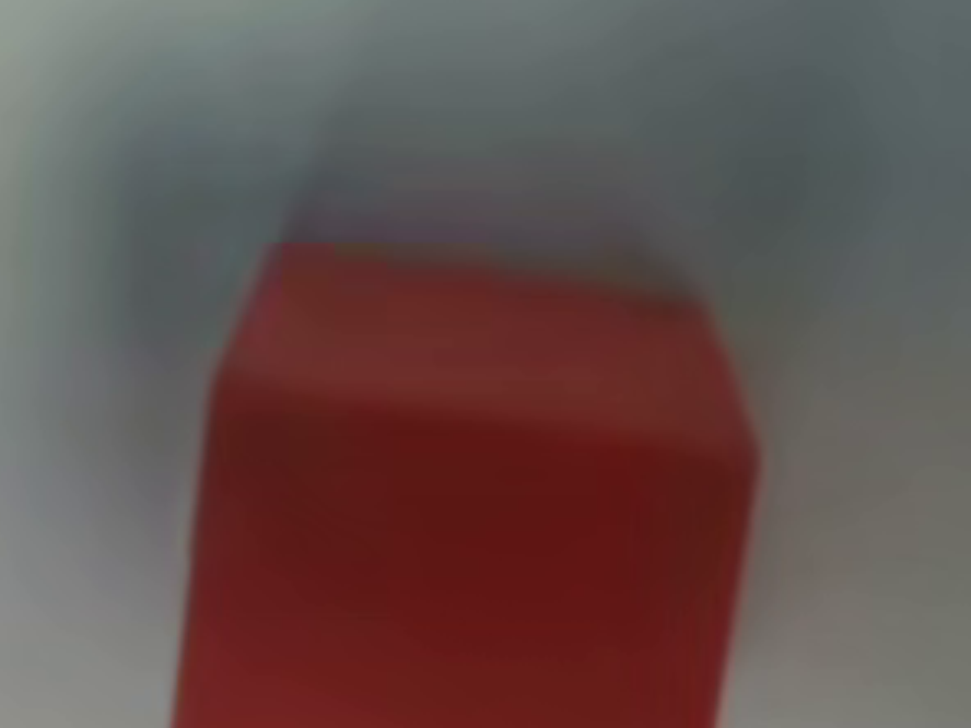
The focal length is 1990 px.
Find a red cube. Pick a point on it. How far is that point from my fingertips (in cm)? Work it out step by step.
Where the fingertips would meet: at (435, 585), depth ≈ 12.0 cm
Red cube: at (460, 562), depth ≈ 14.5 cm
Ahead = object depth - fingertip depth = 14.5 - 12.0 = 2.5 cm
Right of the fingertips ≈ 0.2 cm
Down from the fingertips ≈ 0.5 cm
Straight-line distance = √(ahead² + right² + down²) = √(2.5² + 0.2² + 0.5²) = 2.6 cm
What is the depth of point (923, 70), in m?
0.180
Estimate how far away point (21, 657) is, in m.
0.189
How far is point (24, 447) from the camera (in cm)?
18.7
